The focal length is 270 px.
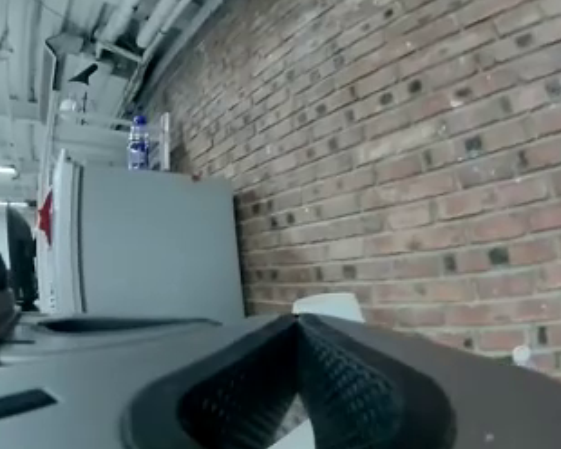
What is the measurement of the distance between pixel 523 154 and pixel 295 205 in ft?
2.019

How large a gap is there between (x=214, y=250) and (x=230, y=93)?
675 mm

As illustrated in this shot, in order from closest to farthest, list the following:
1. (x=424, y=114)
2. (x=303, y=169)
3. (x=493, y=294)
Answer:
(x=493, y=294), (x=424, y=114), (x=303, y=169)

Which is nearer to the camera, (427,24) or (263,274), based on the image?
(427,24)

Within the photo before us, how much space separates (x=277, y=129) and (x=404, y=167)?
1.526 ft

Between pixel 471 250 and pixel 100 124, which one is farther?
pixel 100 124

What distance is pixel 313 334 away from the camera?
0.337 feet

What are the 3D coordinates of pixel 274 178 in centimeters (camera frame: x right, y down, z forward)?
(-2.2, -15.5, 90.7)

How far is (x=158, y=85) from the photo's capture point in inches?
68.80

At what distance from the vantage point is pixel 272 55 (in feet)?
2.921

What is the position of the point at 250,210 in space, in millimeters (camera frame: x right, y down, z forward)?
(-110, -49, 1001)

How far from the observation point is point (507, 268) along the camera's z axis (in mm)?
444

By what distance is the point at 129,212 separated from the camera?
707 mm

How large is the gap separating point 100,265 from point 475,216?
87.6 centimetres

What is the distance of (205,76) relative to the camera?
124.9cm

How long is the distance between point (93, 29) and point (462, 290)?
8.566 feet

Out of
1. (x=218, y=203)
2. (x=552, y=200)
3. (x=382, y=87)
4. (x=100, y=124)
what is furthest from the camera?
(x=100, y=124)

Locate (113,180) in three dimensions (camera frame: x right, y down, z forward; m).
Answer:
(-0.456, -0.108, 0.680)

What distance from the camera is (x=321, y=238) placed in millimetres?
779

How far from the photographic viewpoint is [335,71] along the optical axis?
0.700 metres

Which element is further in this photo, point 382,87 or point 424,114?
point 382,87

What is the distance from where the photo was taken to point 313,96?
0.765m

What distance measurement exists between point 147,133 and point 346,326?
0.934 metres
